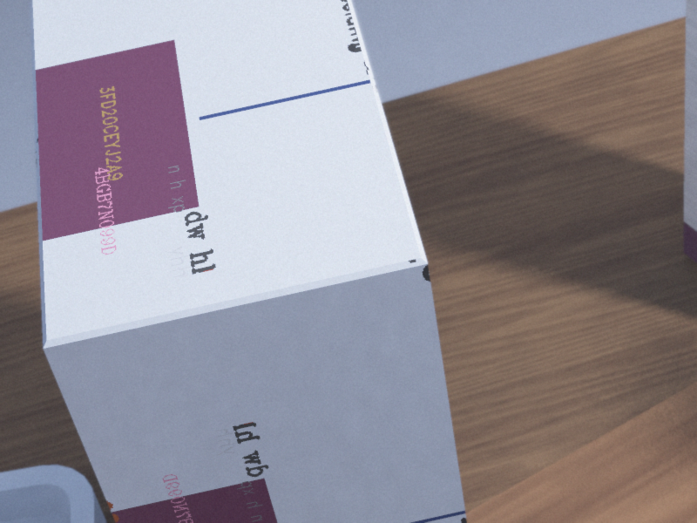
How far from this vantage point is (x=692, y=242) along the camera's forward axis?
505mm

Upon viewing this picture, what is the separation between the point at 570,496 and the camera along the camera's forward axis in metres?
0.46

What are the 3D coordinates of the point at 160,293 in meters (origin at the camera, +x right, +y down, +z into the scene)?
(-0.029, 0.005, 0.248)

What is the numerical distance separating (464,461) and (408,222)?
0.23 meters

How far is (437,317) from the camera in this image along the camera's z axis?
0.51 m

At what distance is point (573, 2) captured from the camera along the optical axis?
1670mm

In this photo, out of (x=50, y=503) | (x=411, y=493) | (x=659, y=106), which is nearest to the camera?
(x=411, y=493)

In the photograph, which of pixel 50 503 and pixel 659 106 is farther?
pixel 659 106

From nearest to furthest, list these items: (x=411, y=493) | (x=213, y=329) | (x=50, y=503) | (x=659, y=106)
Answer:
(x=213, y=329), (x=411, y=493), (x=50, y=503), (x=659, y=106)

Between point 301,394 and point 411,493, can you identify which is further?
point 411,493

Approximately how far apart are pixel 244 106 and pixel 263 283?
44 mm

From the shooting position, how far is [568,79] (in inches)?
23.00

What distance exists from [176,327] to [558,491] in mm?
234

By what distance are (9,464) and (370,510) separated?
0.23 meters

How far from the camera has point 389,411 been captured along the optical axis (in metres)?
0.27

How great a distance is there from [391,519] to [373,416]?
29 mm

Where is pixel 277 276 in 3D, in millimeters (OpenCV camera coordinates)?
(-11, 2, 247)

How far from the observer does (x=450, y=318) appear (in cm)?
51.0

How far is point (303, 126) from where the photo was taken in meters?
0.27

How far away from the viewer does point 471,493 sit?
46.1cm

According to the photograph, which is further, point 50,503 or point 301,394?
point 50,503

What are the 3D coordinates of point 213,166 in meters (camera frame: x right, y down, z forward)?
(-0.023, -0.016, 0.267)

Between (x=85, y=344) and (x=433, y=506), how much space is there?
7.7cm
